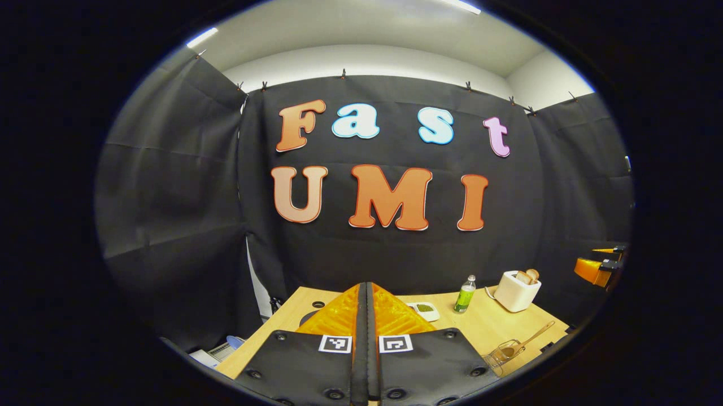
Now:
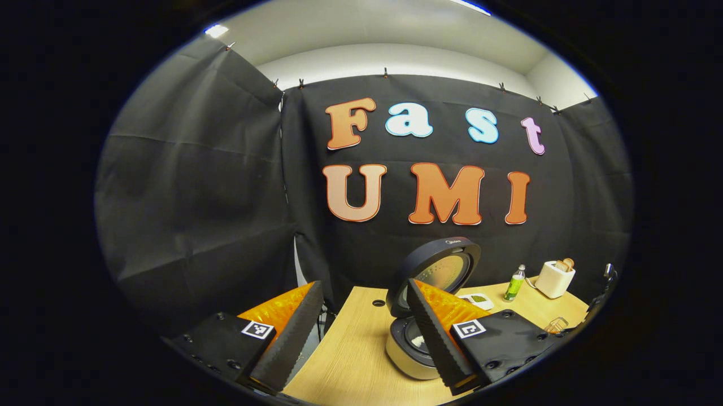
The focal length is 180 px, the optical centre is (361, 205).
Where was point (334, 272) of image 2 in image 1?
[286, 270]
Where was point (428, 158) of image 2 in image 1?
[372, 159]
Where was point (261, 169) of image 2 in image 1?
[215, 170]
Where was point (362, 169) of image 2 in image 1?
[305, 171]
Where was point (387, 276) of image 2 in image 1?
[329, 278]
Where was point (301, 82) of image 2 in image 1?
[264, 85]
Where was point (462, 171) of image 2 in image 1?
[406, 174]
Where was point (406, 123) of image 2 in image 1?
[353, 124]
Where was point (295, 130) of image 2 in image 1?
[251, 132]
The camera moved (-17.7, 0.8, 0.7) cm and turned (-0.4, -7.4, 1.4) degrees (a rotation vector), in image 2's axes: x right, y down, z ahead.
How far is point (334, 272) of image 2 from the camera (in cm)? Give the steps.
In image 1: (286, 270)
Lens distortion: too large to triangulate
Depth by eye ≈ 105.0 cm
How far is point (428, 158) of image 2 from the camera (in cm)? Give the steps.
In image 1: (372, 159)
Lens distortion: too large to triangulate
Depth by eye ≈ 80.3 cm
